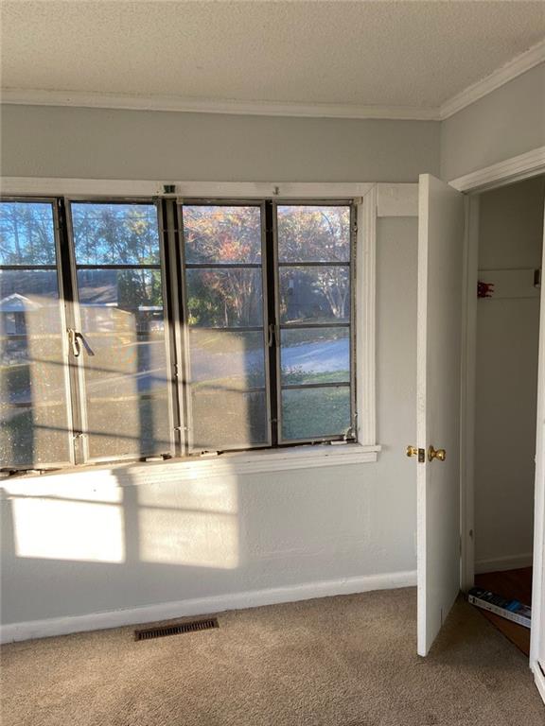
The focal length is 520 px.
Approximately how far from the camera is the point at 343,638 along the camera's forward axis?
2.32 m

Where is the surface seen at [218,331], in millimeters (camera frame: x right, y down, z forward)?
(-259, -151, 2477)

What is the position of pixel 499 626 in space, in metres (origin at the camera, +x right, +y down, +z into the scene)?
(1.03, 1.20, 2.38)

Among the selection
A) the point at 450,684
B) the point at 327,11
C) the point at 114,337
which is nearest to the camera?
the point at 327,11

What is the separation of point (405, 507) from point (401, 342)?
0.86 meters

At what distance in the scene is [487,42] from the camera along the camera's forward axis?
180 cm

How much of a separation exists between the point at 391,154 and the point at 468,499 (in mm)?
1764

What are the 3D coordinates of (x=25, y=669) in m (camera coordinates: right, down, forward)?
(-1.03, 1.28, 2.17)

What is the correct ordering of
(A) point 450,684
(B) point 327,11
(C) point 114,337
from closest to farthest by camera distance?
(B) point 327,11 < (A) point 450,684 < (C) point 114,337

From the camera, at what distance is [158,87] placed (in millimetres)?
2139

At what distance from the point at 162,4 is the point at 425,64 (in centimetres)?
102

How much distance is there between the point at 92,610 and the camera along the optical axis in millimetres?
2438

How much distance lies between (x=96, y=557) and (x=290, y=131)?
2.17 meters

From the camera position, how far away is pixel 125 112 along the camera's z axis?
2254 mm

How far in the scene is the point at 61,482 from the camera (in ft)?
7.70

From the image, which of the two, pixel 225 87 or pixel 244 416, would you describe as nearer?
pixel 225 87

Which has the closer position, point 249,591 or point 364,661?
point 364,661

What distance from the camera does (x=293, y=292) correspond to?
2.53 m

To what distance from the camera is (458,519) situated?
261 centimetres

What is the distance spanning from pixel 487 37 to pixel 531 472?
216 centimetres

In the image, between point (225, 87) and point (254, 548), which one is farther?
point (254, 548)

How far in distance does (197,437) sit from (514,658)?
5.45 ft

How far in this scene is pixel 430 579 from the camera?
2154mm
